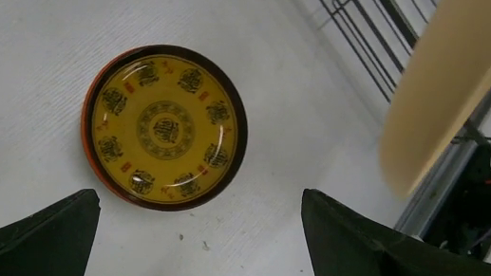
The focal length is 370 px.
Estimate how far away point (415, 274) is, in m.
0.07
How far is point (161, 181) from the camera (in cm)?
33.9
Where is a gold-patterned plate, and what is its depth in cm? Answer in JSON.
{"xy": [165, 120], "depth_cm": 34.6}
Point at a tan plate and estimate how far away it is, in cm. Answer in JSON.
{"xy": [462, 51], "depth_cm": 11.3}
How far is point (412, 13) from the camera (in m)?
0.52
